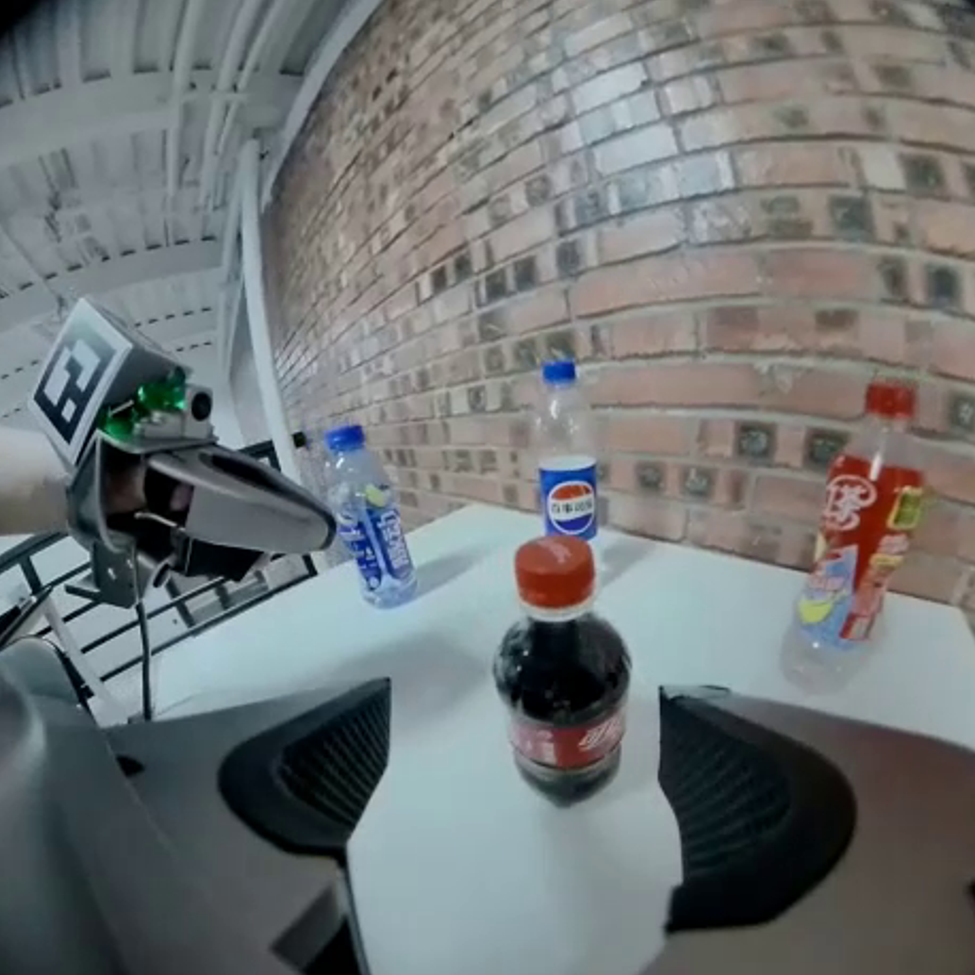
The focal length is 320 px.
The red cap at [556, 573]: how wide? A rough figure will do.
approx. 3 centimeters

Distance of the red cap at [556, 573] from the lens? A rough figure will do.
approx. 11 centimeters

